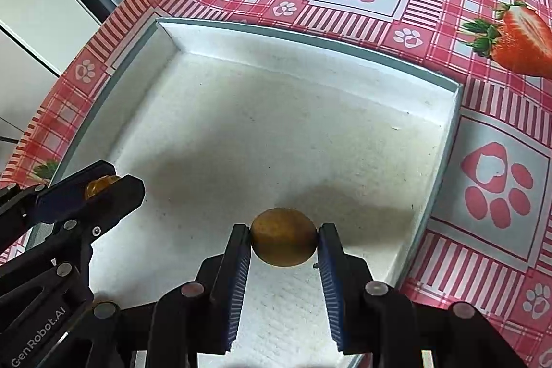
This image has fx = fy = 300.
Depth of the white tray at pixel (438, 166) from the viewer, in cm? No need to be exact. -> 11cm, roughly.
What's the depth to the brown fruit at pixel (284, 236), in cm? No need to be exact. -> I'd estimate 11cm.
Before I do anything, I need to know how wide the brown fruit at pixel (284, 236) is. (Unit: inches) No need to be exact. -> Approximately 1in.
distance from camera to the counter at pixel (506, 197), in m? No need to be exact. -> Depth: 0.12m.
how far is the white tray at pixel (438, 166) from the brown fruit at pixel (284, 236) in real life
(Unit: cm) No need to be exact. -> ~7cm
